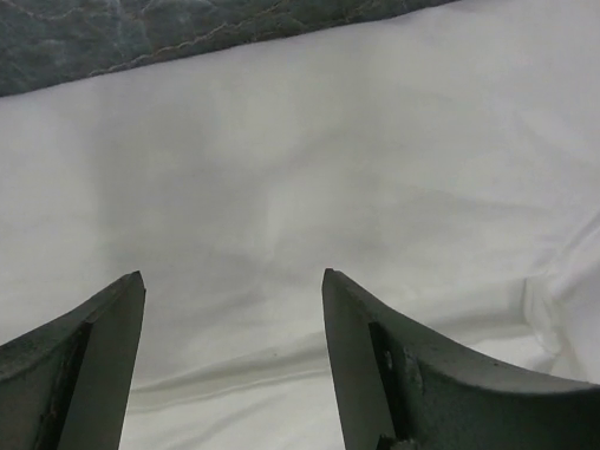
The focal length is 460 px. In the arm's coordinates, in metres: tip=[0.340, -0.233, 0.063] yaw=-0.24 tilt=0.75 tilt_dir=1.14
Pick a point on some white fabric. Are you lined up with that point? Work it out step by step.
White fabric: pixel (417, 154)
Going straight down, the gripper lands at: (216, 257)
Gap right in the image ≈ 0.089 m
Gap up in the image ≈ 0.041 m
Image right, in the arm's axes = (cos(yaw), sin(yaw)) = (cos(-0.24), sin(-0.24)) = (0.971, -0.238)
Image up, in the arm's axes = (-sin(yaw), cos(yaw)) = (0.238, 0.971)
Move = gap right * image right + gap up * image up = 0.089 * (0.971, -0.238) + 0.041 * (0.238, 0.971) = (0.096, 0.019) m
Goal = tip + move = (0.340, -0.233) + (0.096, 0.019) = (0.436, -0.214) m
Length of the move = sqrt(0.096^2 + 0.019^2) = 0.098 m
Lined up (within 0.02 m)? 0.098 >= 0.02, so no
